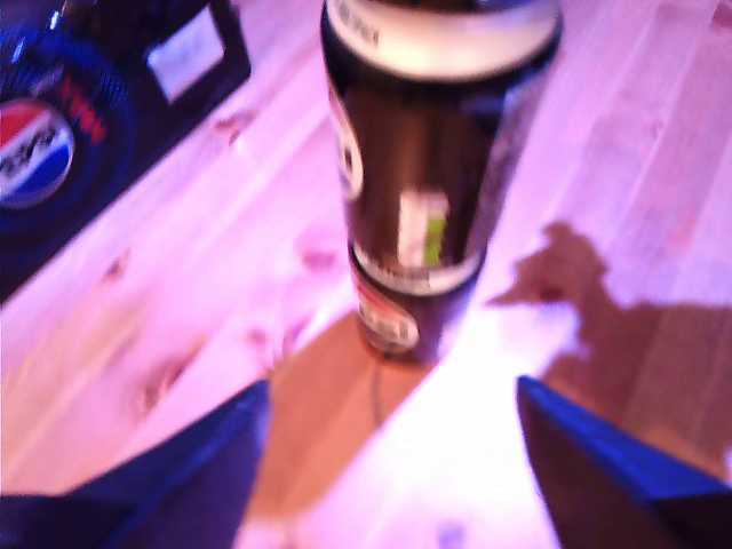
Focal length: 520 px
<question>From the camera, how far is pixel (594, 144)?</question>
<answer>Close to 0.396 meters.</answer>
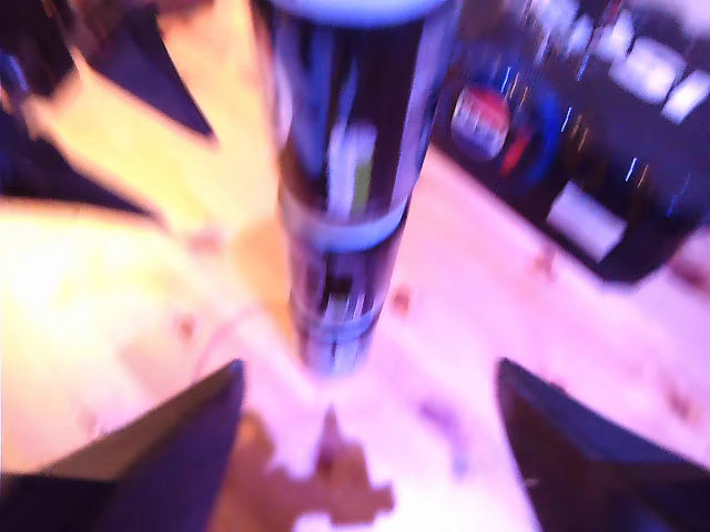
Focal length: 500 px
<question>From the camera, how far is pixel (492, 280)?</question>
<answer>Close to 0.478 meters.</answer>
